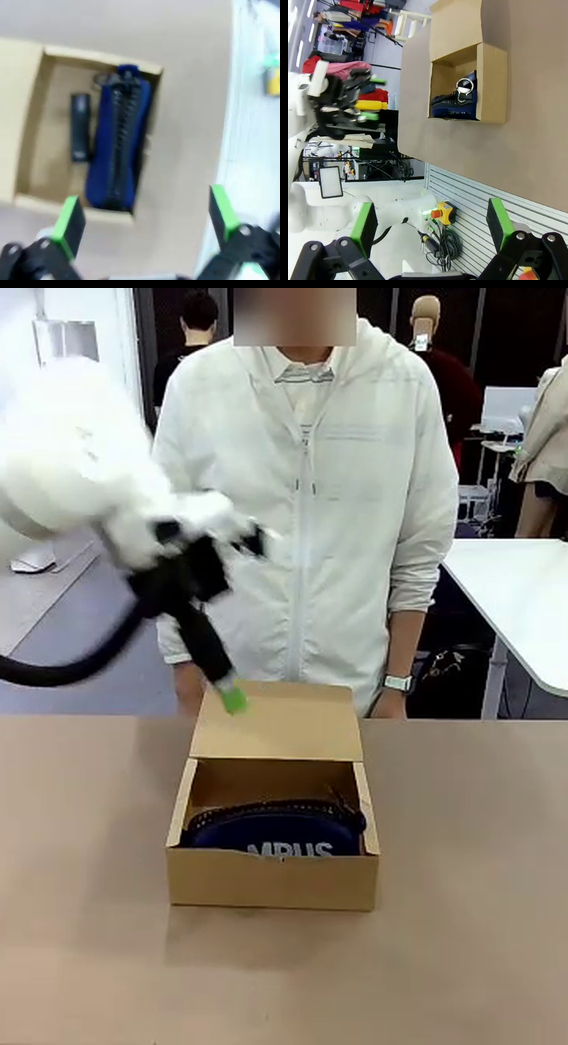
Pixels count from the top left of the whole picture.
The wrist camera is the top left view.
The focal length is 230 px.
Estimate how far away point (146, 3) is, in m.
0.420
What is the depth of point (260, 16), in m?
0.616
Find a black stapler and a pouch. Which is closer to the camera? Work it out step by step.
Black stapler: at (79, 128), depth ~ 34.6 cm
Pouch: at (118, 140), depth ~ 29.6 cm
Compare the depths: 29.6 < 34.6
Closer: pouch
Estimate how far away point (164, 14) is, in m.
0.426
